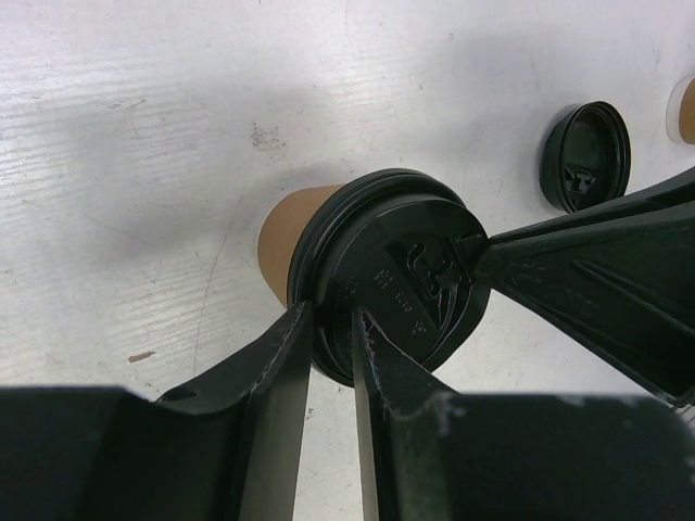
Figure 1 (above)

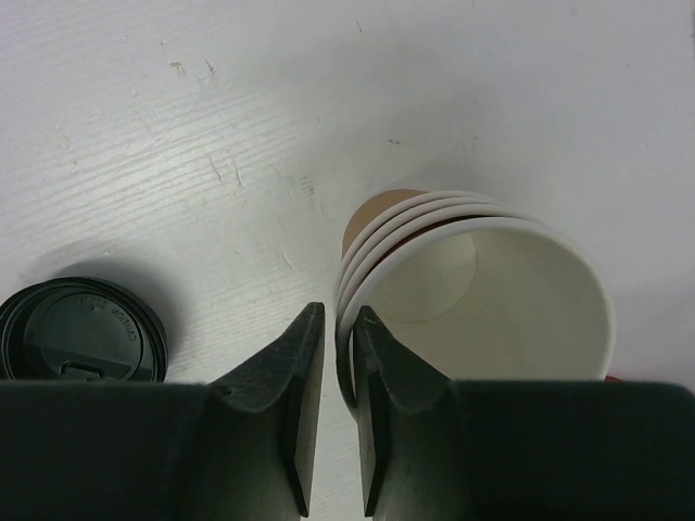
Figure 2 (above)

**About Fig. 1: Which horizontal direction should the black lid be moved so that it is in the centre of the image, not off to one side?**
left

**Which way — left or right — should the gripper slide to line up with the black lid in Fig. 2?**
left

